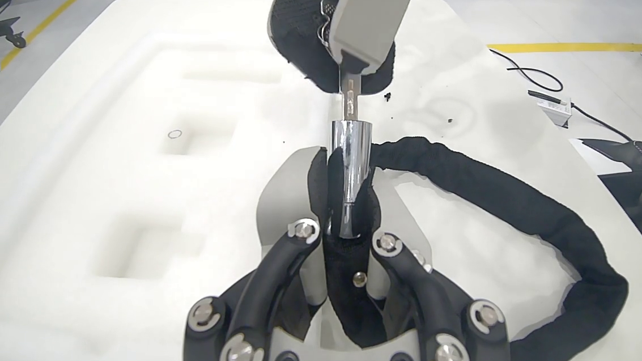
**What width must the gripper clear to close on the cylinder near (348, 162) in centimetres? A rough figure will do. Leave out the unit.**
2

